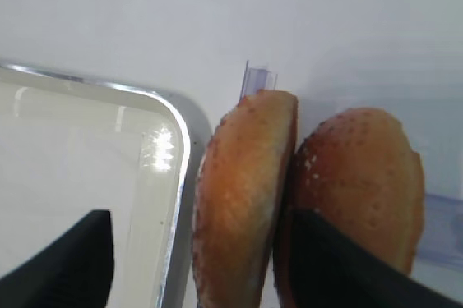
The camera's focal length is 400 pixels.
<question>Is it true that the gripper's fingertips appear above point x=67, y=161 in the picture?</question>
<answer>No.</answer>
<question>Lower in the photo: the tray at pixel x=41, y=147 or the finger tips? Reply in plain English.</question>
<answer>In the photo, the finger tips appear lower than the tray at pixel x=41, y=147.</answer>
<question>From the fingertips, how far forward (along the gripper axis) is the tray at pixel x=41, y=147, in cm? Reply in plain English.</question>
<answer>Depth-wise, along the approach, the tray at pixel x=41, y=147 lies in front of the fingers by 11.6 centimetres.</answer>
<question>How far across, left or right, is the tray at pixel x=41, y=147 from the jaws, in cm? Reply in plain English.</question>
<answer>The left/right displacement of the tray at pixel x=41, y=147 relative to the tool tip is 9.3 centimetres left.</answer>
